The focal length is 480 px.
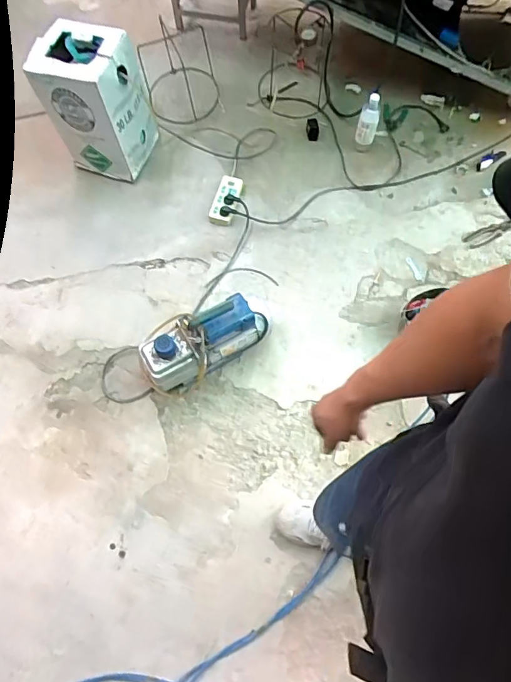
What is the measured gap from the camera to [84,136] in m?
1.504

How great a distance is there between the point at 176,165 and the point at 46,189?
447 millimetres

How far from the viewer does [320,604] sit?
1.202 meters

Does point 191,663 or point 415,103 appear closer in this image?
point 191,663

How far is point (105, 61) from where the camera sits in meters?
1.338

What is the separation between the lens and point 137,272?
1541mm

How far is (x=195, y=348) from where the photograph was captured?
1.266 metres

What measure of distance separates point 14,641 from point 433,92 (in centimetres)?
207.6

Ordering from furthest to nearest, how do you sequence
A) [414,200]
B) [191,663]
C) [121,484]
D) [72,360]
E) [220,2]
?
[220,2] → [414,200] → [72,360] → [121,484] → [191,663]

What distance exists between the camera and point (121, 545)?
1.258 metres

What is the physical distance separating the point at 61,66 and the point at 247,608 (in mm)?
1534

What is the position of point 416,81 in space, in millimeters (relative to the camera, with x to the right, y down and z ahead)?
(559, -901, 1665)

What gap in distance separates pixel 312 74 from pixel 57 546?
1.749 meters

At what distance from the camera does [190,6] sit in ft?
5.956

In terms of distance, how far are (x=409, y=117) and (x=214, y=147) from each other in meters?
0.713

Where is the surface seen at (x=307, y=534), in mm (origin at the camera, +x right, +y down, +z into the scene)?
(133, 490, 1213)

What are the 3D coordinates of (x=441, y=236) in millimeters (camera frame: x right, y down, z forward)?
(610, -341, 1566)

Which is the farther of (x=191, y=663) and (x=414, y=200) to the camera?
(x=414, y=200)

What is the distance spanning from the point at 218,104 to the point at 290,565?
5.072ft

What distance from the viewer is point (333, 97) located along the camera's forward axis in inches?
70.52

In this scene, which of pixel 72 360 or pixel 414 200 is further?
pixel 414 200

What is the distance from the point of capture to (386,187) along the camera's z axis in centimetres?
164.5

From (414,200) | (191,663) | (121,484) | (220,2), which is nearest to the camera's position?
(191,663)
